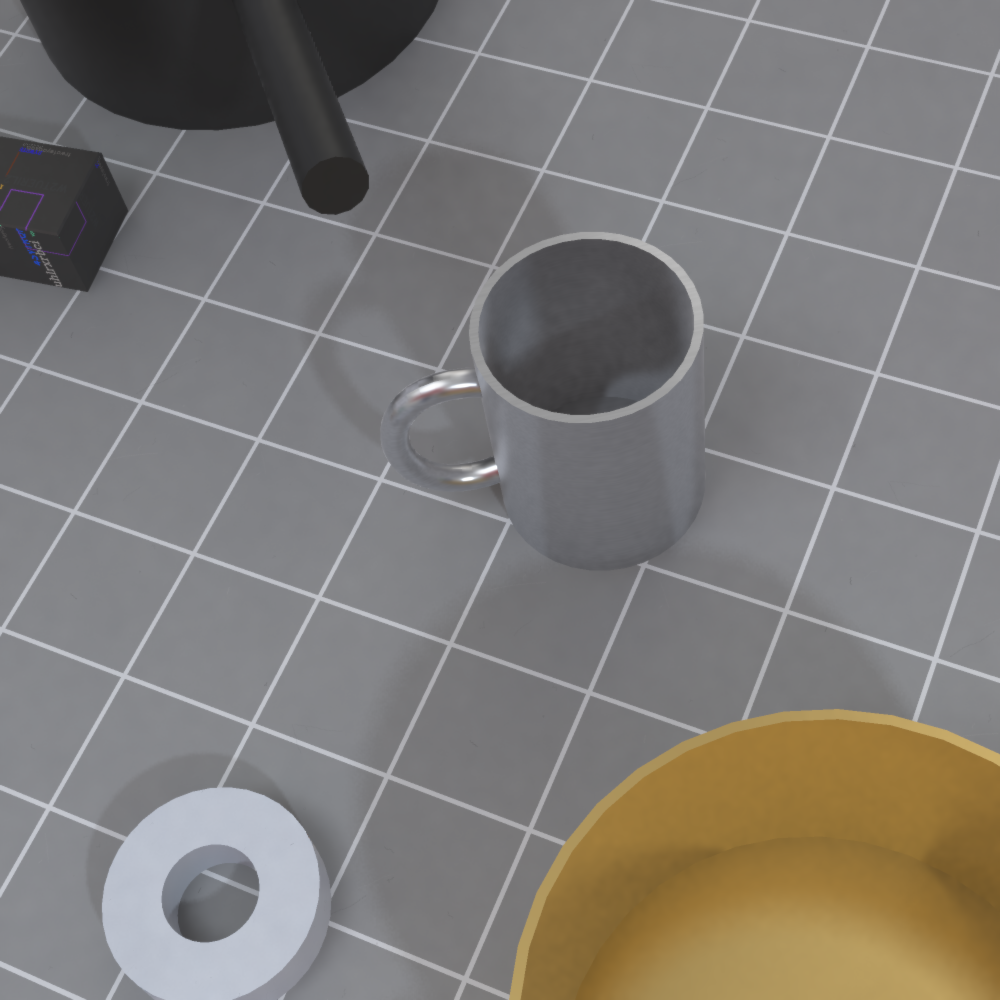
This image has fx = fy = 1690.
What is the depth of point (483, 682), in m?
0.589
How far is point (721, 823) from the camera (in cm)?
52.4
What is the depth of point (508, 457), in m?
0.565
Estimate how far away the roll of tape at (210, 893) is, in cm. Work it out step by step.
Actual size ~ 7.3 cm
Opposite edges: (103, 893), (330, 893)
Apparent size = 330 - 103 = 227 px
Depth = focal length * actual size / apparent size = 1690 * 7.3 / 227 = 54.3 cm
